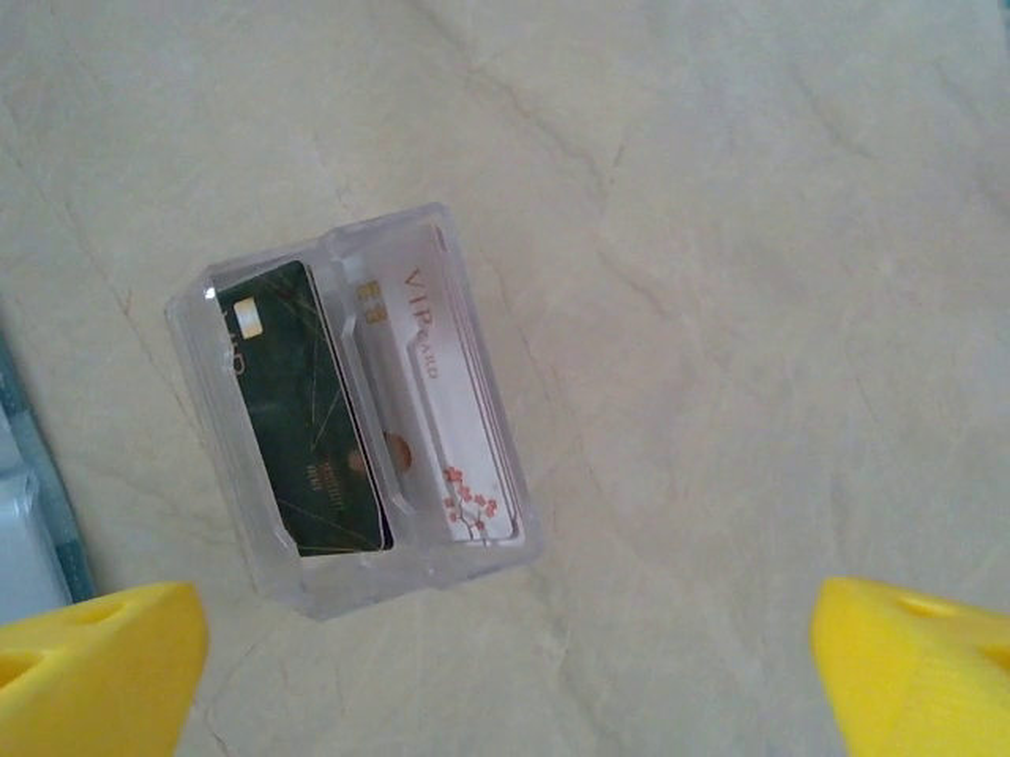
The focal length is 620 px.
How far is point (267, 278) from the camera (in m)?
0.181
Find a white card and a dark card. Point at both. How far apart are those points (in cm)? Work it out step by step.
White card: pixel (450, 402), depth ≈ 17.7 cm
Dark card: pixel (308, 410), depth ≈ 18.4 cm
Difference across the image ≈ 4.3 cm
Depth difference = 18.4 - 17.7 = 0.7 cm
Distance = √(difference across the image² + depth difference²) = √(4.3² + 0.7²) = 4.4 cm
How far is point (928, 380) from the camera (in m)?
0.310
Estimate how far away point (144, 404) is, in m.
0.200
